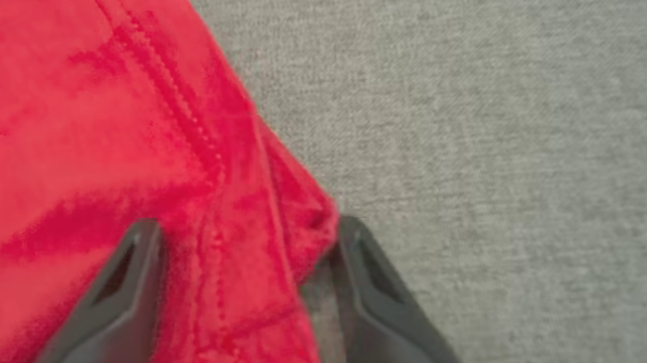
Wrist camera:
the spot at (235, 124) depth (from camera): 0.119 m.
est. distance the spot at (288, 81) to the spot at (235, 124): 0.025 m.
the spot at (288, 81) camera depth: 0.138 m.
